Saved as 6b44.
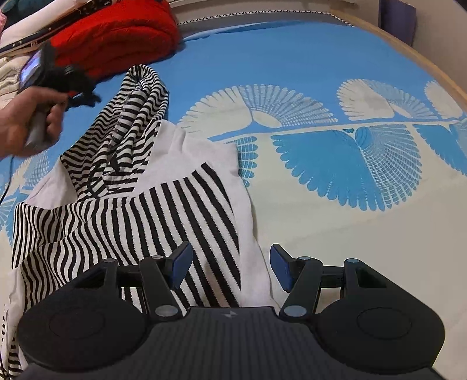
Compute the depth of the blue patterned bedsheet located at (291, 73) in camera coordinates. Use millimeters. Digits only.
427
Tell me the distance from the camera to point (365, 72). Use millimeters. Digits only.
419
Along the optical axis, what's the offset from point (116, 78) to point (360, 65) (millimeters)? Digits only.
-122
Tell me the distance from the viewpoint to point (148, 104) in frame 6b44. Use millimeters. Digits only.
376
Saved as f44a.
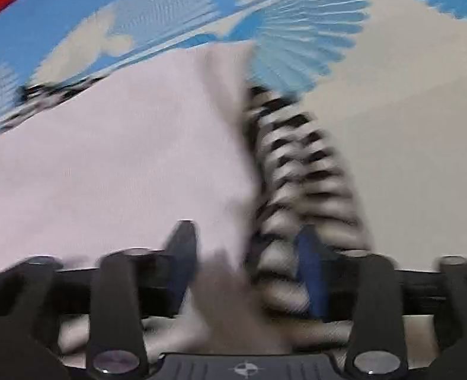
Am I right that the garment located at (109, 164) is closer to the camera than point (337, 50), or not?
yep
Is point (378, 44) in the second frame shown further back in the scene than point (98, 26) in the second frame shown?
nope
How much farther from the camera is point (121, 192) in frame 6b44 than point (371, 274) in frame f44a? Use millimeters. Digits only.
210
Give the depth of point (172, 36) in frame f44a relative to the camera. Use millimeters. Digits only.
438
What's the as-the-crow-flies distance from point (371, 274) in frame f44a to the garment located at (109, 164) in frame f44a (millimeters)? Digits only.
190
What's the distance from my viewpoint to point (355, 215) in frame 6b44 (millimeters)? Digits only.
234
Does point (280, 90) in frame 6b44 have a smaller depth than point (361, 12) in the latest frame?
nope
